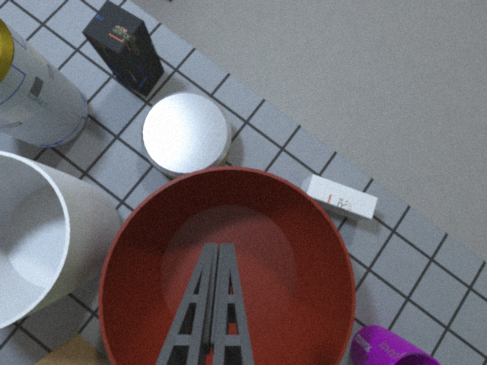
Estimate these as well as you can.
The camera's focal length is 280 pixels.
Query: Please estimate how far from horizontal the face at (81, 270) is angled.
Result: 88°
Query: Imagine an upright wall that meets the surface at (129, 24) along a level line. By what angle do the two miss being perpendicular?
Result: 0°
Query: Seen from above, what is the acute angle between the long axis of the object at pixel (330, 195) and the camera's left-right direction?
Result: 20°
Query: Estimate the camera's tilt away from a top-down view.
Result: 9°
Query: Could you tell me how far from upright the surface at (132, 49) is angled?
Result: 0°
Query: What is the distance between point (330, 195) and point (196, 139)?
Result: 13.5 cm
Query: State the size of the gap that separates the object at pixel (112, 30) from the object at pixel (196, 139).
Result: 2.6 cm
